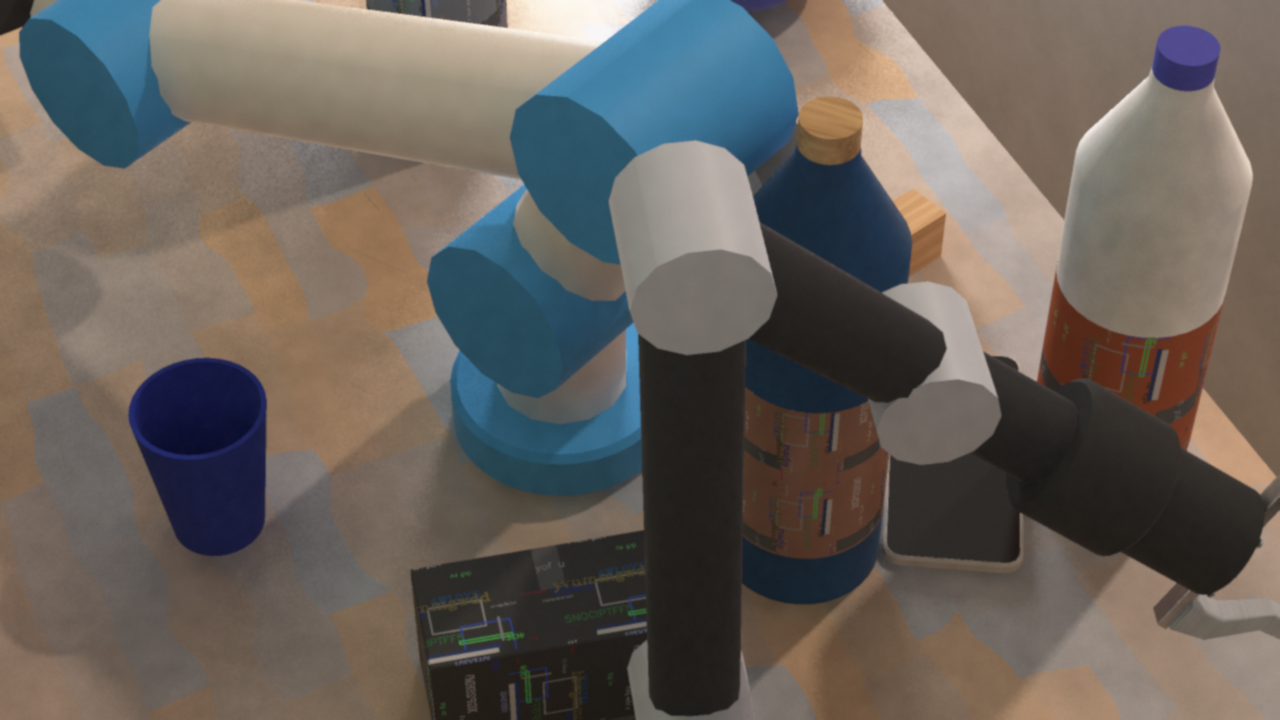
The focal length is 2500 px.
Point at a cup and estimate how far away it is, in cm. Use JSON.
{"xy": [200, 422], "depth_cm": 137.7}
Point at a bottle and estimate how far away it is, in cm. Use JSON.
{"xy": [1150, 238], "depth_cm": 122.9}
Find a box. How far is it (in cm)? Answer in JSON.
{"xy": [533, 631], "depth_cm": 124.6}
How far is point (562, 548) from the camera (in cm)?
128.2
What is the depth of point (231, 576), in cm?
136.8
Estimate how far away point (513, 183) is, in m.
1.58
